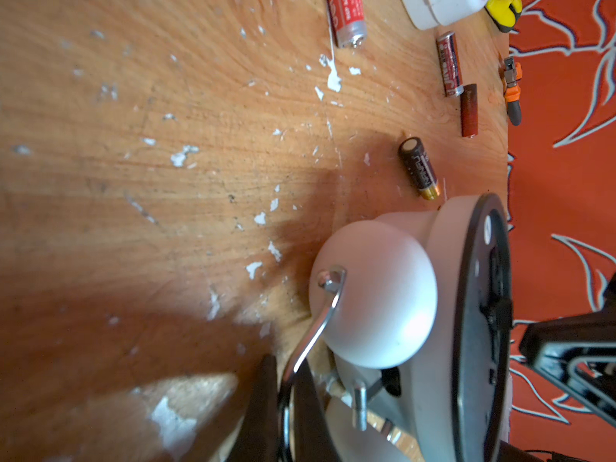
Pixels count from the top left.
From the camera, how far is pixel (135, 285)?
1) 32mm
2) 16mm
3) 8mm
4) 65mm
4
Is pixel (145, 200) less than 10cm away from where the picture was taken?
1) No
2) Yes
2
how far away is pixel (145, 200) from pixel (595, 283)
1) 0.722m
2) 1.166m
1
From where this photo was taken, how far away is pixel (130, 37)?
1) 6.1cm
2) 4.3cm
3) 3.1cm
1
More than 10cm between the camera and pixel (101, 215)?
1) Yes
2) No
2
